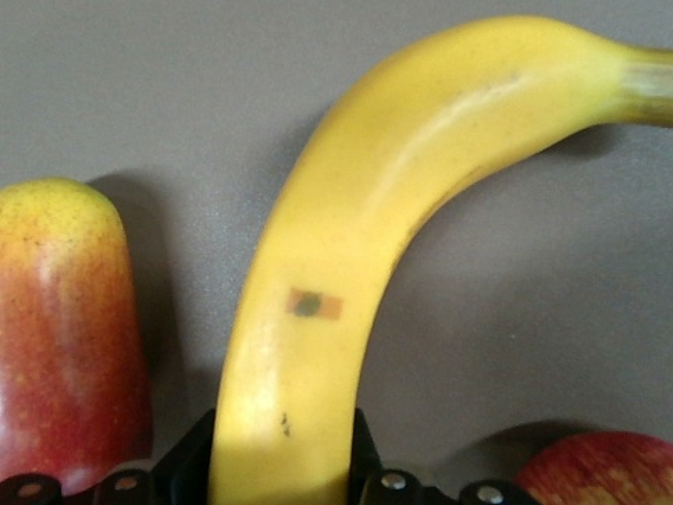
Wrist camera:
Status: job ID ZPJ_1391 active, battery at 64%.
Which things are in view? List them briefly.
Banana, two reddish fruits, black gripper parts, grey surface
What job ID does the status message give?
The job ID is ZPJ_1391.
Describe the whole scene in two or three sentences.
A curved yellow banana lies in the middle of a plain grey surface, with a rounded red and yellow fruit on the left and part of a red fruit at the lower right. Black gripper parts with metal screws are visible along the bottom edge.
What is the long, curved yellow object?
A banana
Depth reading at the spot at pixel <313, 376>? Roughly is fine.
5 inches
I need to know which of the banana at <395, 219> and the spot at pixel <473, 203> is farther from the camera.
The spot at pixel <473, 203>
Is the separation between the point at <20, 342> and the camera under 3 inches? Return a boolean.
False
